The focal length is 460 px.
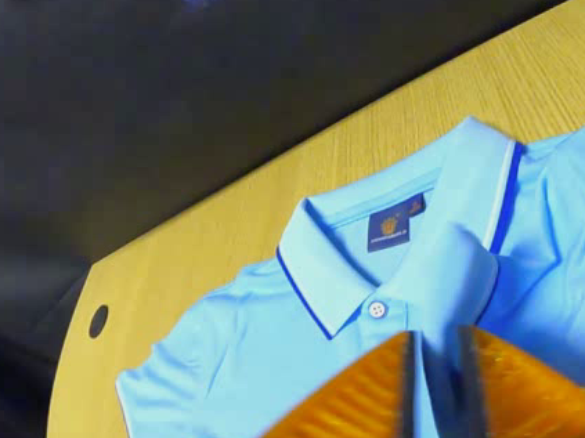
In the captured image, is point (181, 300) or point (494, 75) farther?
point (181, 300)

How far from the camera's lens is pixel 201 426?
27.0 centimetres

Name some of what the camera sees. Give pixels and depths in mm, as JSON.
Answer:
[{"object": "light-blue polo shirt", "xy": [563, 272], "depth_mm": 156}]

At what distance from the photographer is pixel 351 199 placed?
0.297 meters

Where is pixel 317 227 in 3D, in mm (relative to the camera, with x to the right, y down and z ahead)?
(16, 6, 290)

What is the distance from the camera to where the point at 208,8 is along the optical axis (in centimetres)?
28.8

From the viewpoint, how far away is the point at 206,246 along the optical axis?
396 mm

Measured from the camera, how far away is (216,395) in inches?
10.97

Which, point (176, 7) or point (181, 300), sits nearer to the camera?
point (176, 7)

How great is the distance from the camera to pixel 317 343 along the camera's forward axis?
9.61 inches

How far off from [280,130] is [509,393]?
12.60 inches

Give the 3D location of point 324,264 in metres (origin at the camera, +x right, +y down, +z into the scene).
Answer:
(0.018, 0.031, 0.267)

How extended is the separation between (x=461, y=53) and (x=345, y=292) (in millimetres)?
222

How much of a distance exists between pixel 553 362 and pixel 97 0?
0.386 m

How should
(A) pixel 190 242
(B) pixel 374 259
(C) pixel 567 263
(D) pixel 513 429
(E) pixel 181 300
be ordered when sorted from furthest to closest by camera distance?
(A) pixel 190 242 > (E) pixel 181 300 > (B) pixel 374 259 > (C) pixel 567 263 > (D) pixel 513 429

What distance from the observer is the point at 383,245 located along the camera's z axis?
25.7 cm

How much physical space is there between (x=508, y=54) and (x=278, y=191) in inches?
8.64

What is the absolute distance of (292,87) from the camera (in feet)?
1.117
